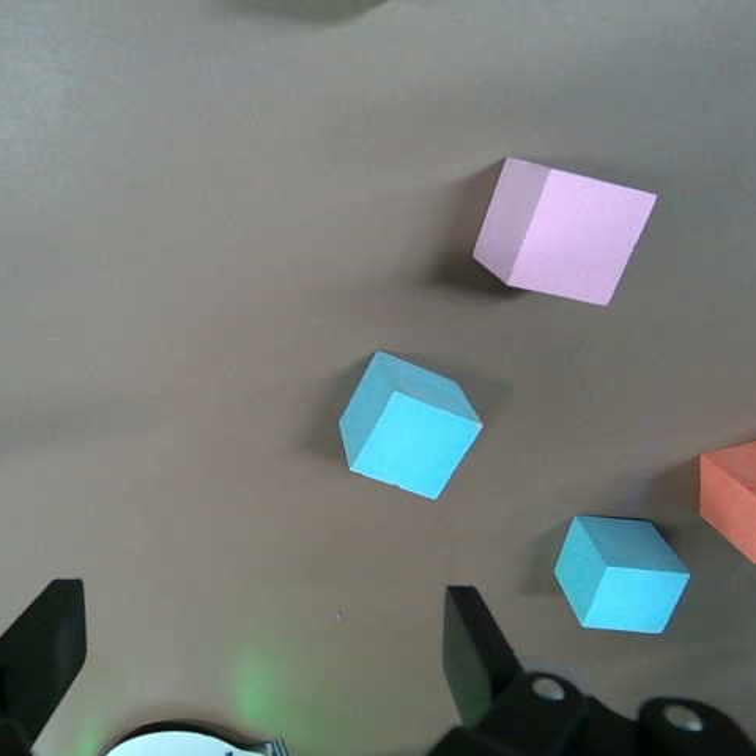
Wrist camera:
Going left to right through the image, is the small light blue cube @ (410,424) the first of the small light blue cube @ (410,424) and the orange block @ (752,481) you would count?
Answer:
Yes.
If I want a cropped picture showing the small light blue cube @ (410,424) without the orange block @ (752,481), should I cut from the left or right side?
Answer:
Right.
